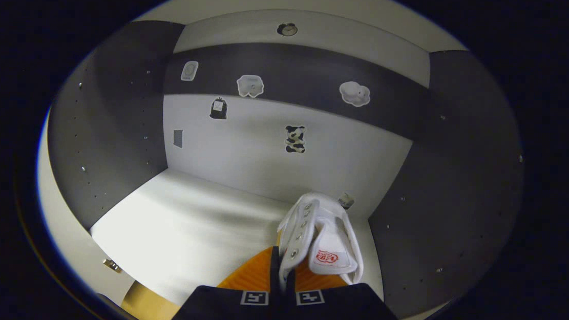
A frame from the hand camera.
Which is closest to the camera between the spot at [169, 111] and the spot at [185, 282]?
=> Should be the spot at [185, 282].
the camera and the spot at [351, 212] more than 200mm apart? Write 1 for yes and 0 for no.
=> 1
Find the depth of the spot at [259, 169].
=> 300mm from the camera.
